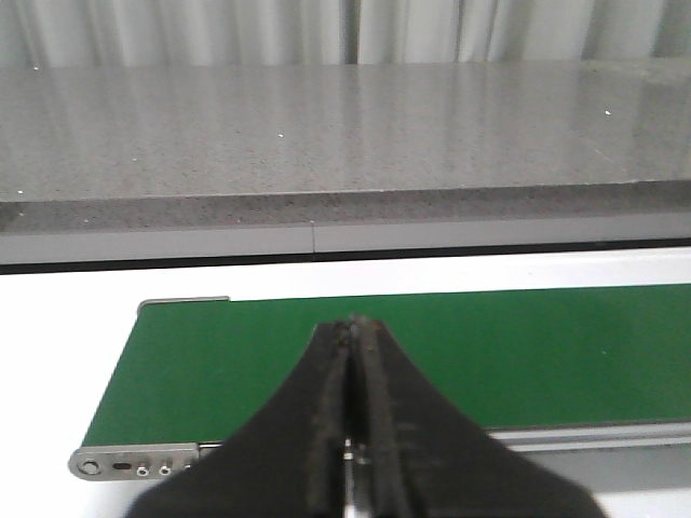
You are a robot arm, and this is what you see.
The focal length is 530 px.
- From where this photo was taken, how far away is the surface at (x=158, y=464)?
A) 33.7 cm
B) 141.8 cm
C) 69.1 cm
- A) 33.7 cm
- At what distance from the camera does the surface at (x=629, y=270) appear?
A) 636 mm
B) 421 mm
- A) 636 mm
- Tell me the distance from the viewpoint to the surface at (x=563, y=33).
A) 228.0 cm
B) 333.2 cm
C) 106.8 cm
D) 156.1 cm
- C) 106.8 cm
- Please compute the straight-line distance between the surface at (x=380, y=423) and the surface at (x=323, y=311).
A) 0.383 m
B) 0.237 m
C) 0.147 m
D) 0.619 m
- A) 0.383 m
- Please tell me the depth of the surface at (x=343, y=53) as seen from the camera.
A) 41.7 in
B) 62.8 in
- A) 41.7 in
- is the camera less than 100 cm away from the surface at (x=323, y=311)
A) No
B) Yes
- B) Yes
